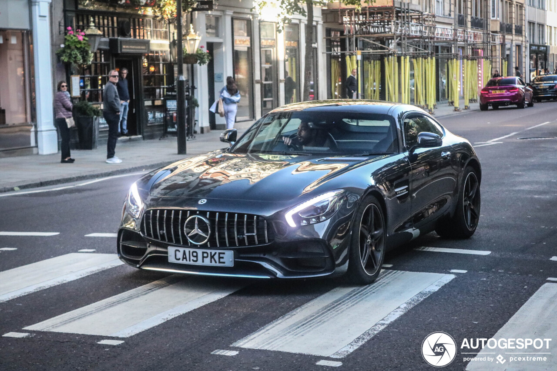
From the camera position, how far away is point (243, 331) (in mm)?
5098

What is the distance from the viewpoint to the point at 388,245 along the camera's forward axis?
6.71m

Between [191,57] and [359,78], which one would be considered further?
[359,78]

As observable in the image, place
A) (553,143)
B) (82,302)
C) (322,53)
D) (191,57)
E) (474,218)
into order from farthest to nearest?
(322,53) > (191,57) > (553,143) > (474,218) > (82,302)

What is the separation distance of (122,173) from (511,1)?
62.5 metres

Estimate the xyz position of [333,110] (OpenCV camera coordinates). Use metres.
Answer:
(0.49, -0.67, 7.42)

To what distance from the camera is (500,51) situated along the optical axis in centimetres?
6831

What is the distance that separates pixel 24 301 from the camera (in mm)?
6000

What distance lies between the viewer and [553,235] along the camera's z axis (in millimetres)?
8492

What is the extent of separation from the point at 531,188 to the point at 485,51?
50630mm

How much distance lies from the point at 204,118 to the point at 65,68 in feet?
22.9

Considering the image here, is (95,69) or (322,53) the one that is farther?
(322,53)

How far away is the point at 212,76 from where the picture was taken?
28.5m

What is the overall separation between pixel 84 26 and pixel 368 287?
1715 centimetres

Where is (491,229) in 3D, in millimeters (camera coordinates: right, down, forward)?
(2260, 472, 8844)

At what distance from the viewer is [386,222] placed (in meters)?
6.65

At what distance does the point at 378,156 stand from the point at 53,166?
1146cm

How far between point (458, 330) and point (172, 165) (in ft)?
9.74

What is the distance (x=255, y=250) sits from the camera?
19.1 feet

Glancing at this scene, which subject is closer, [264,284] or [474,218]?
[264,284]

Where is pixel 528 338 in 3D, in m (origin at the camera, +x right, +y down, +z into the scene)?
(1.46, 0.90, 4.87)

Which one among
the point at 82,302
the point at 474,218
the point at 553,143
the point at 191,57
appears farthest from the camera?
the point at 191,57

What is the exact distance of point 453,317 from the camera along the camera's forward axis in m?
5.38
